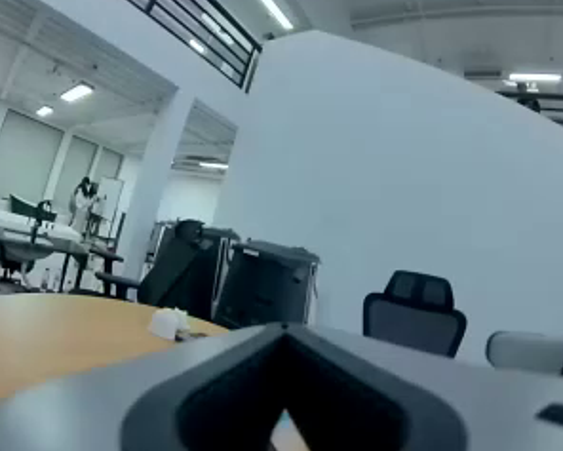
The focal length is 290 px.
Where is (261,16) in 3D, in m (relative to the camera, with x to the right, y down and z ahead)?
(-0.404, -3.922, 4.537)

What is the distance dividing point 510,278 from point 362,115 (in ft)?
5.820

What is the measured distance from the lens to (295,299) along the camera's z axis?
1880mm

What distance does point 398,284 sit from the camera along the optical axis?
1372 millimetres

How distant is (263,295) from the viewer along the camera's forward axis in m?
1.832

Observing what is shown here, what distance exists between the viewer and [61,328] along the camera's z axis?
661 millimetres

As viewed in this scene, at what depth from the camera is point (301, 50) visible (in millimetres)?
2920

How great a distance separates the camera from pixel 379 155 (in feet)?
7.371

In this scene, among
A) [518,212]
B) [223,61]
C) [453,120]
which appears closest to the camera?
[518,212]

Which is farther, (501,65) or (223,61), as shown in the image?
(501,65)

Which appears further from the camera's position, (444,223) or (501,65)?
(501,65)

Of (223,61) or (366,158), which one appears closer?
(366,158)

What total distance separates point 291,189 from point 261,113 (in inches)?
41.91

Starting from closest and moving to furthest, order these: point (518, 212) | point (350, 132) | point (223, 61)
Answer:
point (518, 212) < point (350, 132) < point (223, 61)

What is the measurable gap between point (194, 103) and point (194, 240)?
176.0 centimetres

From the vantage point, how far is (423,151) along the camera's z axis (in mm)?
2066

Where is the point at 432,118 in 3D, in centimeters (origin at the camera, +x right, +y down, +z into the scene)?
(123.2, -84.2, 204.8)

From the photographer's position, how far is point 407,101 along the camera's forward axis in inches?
85.65

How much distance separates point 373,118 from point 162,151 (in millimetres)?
1955

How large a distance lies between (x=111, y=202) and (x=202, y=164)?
1969mm

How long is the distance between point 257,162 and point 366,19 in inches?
172.89

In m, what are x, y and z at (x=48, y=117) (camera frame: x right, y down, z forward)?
(-4.482, -1.929, 4.371)

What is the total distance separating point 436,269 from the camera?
193.0cm
